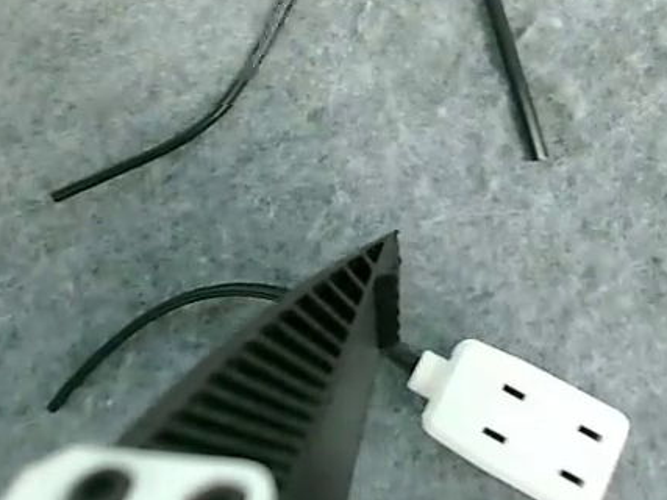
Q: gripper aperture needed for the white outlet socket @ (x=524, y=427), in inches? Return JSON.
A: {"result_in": 1.1}
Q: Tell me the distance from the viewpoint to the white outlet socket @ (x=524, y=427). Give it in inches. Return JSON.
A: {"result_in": 7.1}
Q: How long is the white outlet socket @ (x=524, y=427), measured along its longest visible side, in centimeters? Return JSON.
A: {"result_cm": 5.6}
